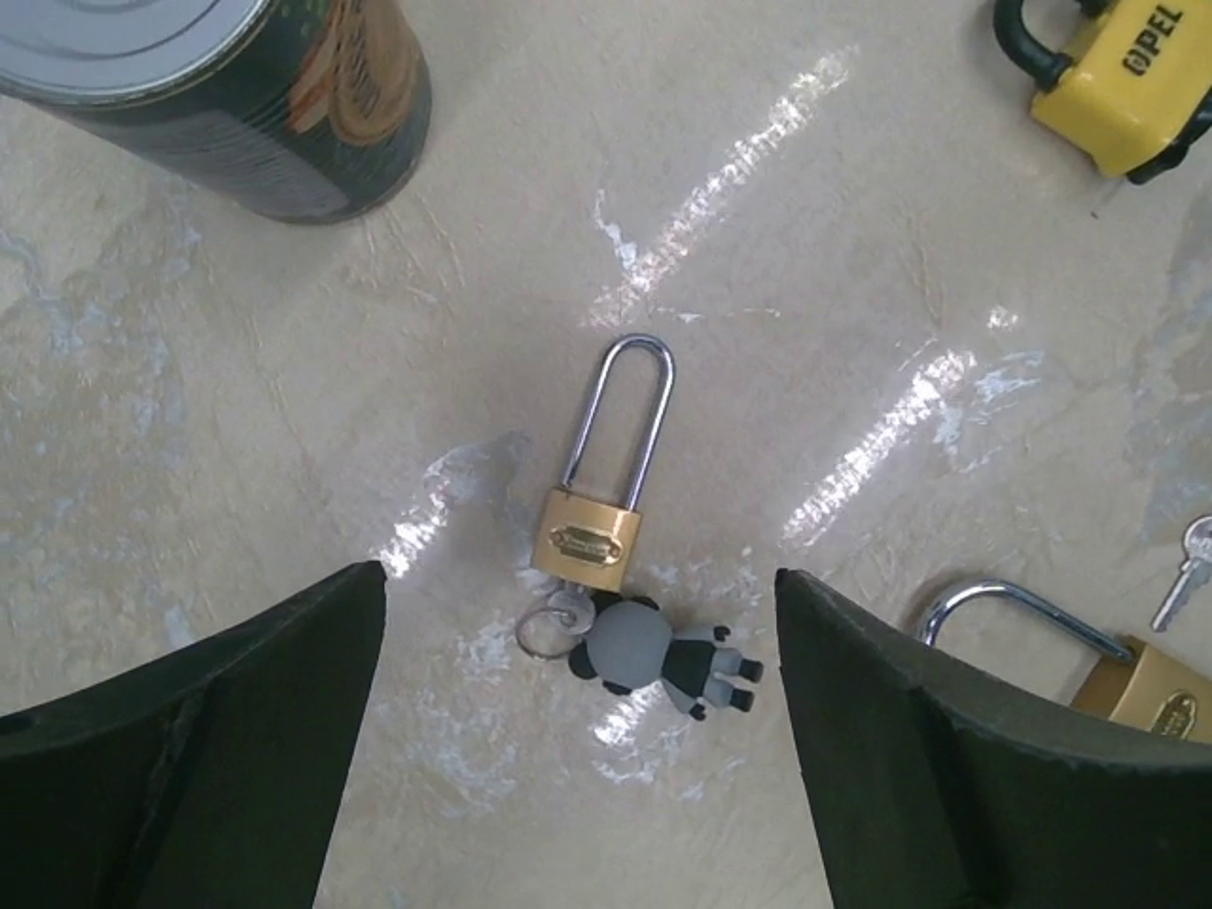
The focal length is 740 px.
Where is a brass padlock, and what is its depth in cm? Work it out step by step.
Location: (588, 534)
Edges: (571, 580), (653, 336)
Apparent size = sqrt((653 - 571)^2 + (580 - 336)^2) = 257 px
Actual size: about 8.0 cm
Depth = focal length * actual size / apparent size = 740 * 8.0 / 257 = 23.0 cm
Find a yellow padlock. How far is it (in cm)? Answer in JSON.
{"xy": [1125, 93], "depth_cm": 20.5}
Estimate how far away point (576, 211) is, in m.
0.23
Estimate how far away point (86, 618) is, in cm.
23.4
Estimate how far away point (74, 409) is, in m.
0.23
